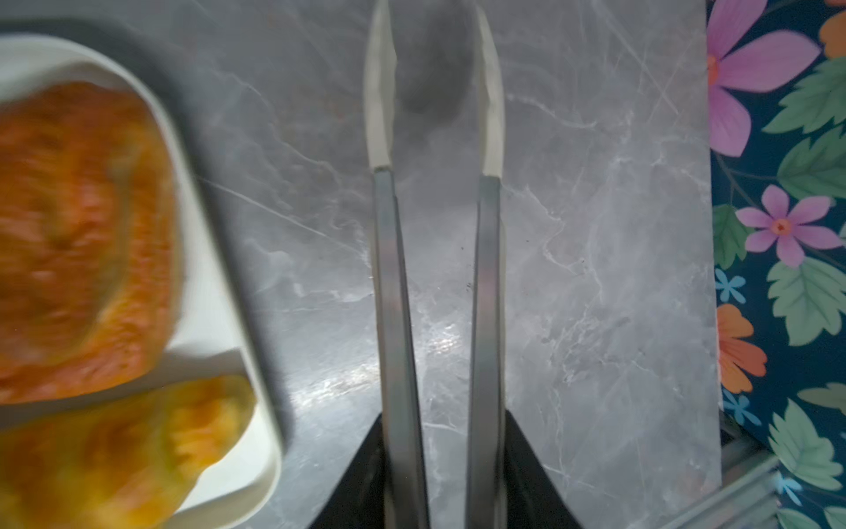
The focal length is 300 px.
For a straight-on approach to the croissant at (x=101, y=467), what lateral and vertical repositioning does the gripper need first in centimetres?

left: 13.5 cm, down: 3.6 cm

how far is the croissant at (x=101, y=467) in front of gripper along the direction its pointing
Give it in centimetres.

~1.0 cm

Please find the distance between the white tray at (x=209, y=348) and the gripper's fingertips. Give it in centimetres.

~13.1 cm

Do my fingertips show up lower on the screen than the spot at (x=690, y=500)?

no

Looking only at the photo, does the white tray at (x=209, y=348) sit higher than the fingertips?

yes

